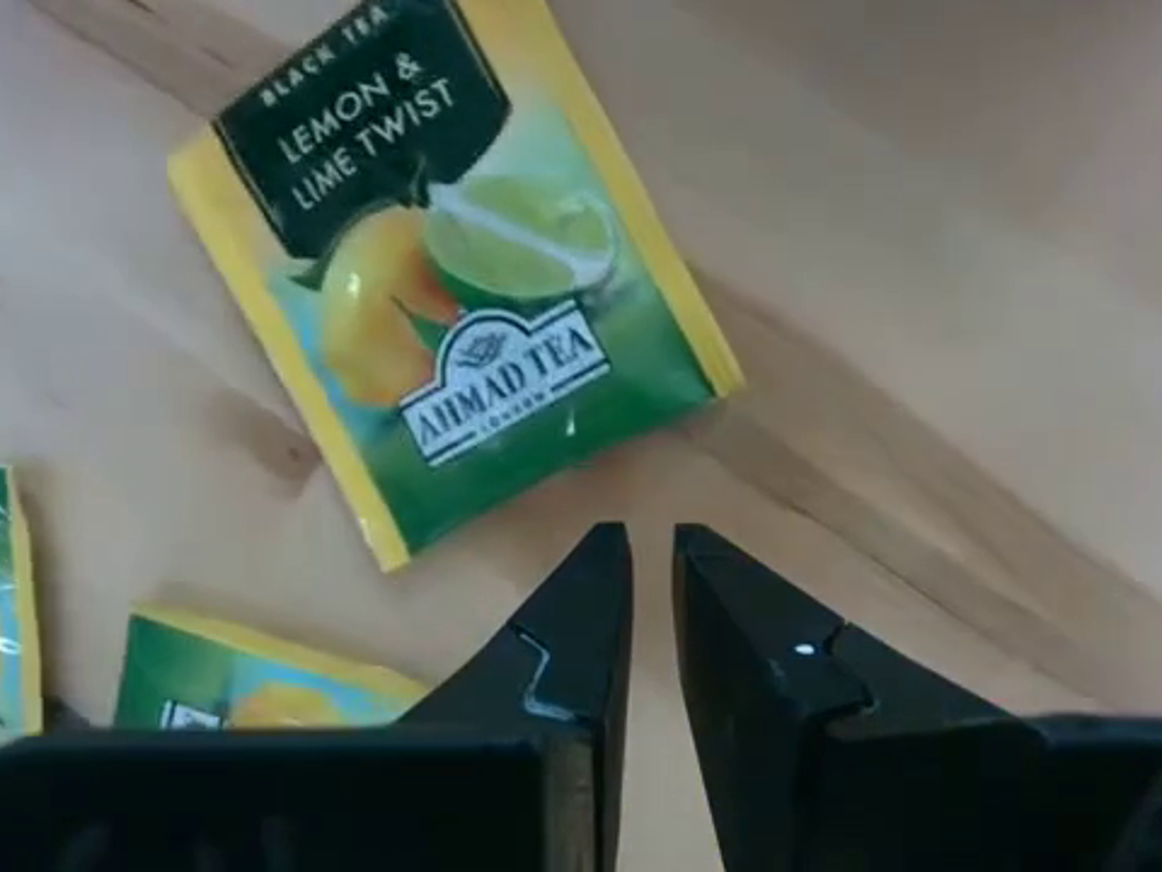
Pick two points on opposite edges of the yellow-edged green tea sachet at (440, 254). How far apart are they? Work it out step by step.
Actual span ≈ 6.5 cm
Edges: (264, 348), (623, 157)
Apparent span = √((623 − 264)² + (348 − 157)²) = 407 px
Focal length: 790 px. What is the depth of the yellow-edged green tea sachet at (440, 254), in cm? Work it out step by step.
Distance from the camera = focal length × actual span / apparent span = 790 × 6.5 / 407 = 12.6 cm
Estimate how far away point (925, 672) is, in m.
0.066
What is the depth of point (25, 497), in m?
0.140
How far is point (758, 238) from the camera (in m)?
0.117
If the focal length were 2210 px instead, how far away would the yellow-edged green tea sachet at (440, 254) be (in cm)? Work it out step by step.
Distance from the camera = focal length × actual span / apparent span = 2210 × 6.5 / 407 = 35.3 cm
